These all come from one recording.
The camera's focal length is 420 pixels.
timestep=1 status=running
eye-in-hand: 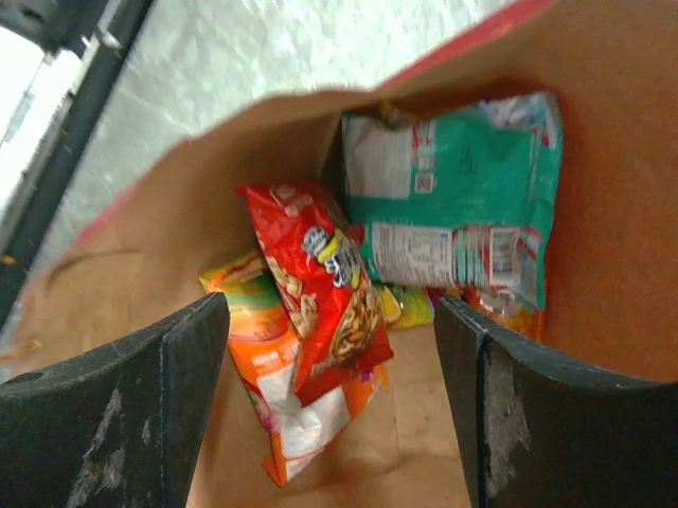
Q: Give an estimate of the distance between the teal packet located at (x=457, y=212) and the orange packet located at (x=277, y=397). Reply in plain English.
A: Looks like 162 mm.
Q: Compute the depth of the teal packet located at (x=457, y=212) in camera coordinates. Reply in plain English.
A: It's roughly 260 mm from the lens.
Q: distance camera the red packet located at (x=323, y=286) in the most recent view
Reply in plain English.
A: 230 mm or so.
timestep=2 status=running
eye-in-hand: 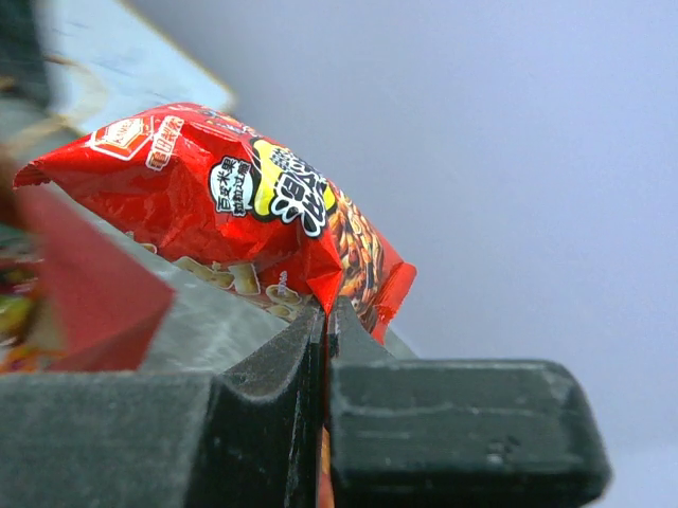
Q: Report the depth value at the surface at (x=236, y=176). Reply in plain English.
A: Around 126 mm.
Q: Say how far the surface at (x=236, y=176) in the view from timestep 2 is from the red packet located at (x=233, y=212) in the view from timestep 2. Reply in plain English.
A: Roughly 11 mm in a straight line.
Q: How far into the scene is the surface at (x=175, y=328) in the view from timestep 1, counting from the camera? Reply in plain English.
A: Close to 105 mm.
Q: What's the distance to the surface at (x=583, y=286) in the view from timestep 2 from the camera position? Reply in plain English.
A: It's 580 mm away.
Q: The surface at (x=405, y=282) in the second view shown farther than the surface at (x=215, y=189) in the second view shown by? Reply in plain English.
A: About 72 mm.
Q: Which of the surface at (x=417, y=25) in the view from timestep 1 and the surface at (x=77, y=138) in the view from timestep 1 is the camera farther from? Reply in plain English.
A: The more distant is the surface at (x=417, y=25) in the view from timestep 1.
